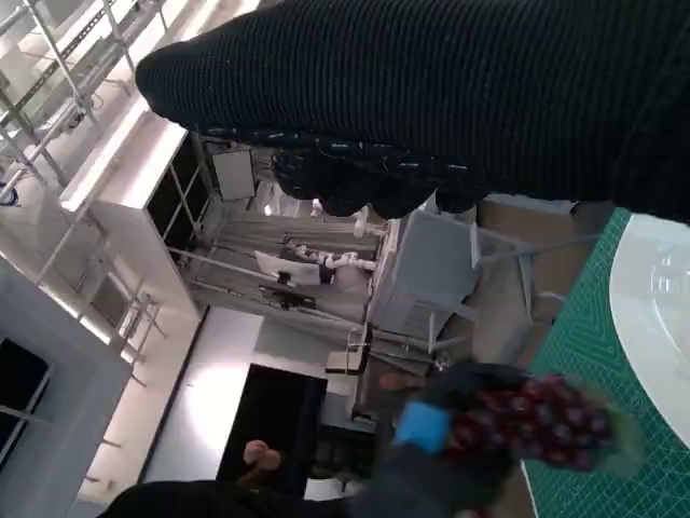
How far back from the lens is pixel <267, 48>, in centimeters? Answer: About 8.6 centimeters
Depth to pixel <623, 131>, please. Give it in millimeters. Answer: About 66 millimeters
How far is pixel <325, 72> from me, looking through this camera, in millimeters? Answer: About 82 millimeters
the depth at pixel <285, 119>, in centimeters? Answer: About 8.9 centimeters
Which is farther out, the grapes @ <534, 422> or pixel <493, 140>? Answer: The grapes @ <534, 422>
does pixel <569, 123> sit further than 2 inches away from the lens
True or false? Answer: True
